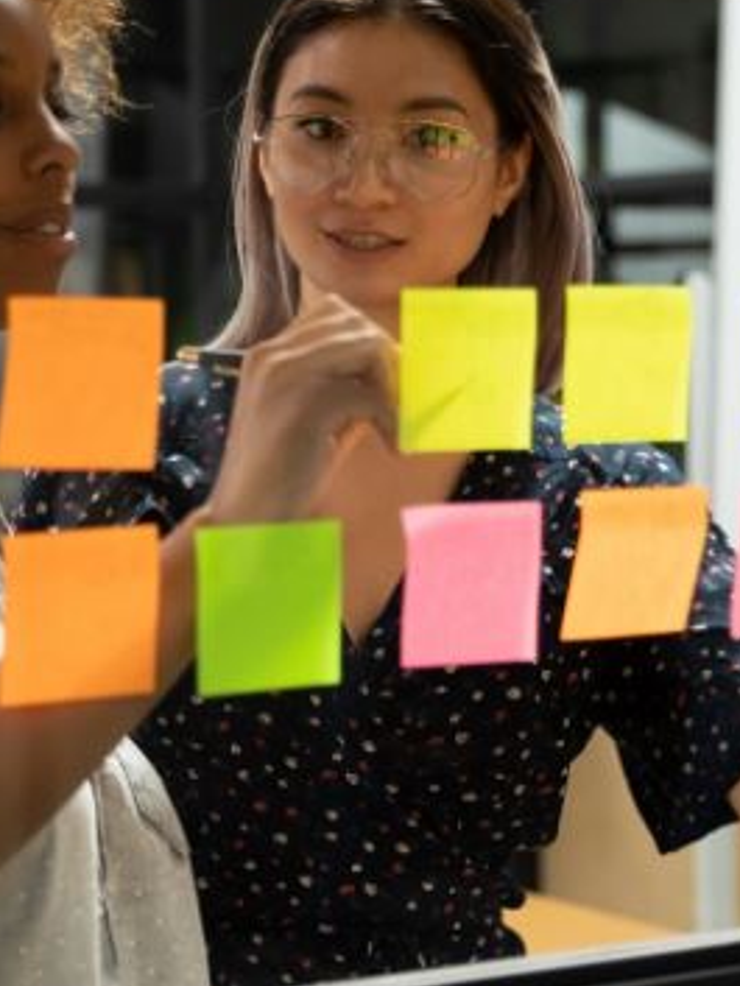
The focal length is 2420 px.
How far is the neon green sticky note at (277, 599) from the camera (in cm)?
123.1
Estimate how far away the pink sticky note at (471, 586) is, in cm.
131.2
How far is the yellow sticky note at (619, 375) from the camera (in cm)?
134.1
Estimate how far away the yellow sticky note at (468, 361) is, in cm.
129.7
